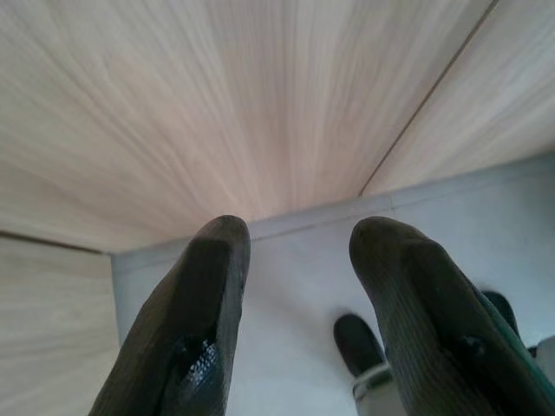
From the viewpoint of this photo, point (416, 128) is 0.38 metres away.
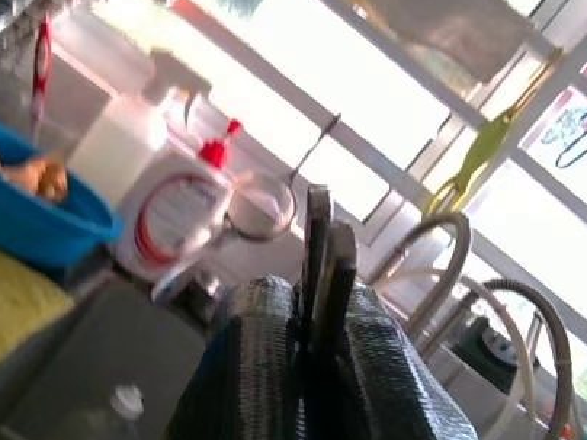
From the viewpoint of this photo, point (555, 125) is 0.70 metres away.
